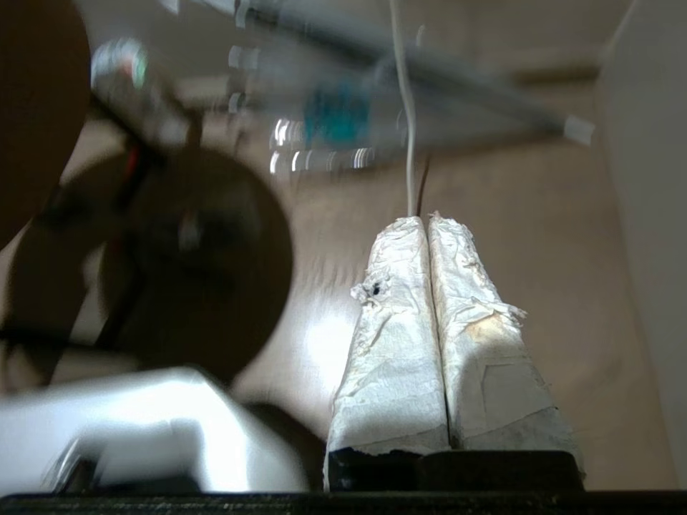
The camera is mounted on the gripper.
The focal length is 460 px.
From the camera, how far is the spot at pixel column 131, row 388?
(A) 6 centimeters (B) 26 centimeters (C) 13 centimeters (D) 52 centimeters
(D)
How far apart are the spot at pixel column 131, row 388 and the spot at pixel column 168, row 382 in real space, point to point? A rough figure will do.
4 centimeters
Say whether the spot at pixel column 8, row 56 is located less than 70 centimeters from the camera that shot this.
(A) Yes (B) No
(A)
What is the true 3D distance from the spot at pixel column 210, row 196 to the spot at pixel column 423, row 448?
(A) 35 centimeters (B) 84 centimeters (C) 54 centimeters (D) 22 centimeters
(B)
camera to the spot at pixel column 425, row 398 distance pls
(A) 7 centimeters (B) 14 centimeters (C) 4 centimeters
(A)
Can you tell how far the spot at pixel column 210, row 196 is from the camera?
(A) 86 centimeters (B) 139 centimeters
(A)
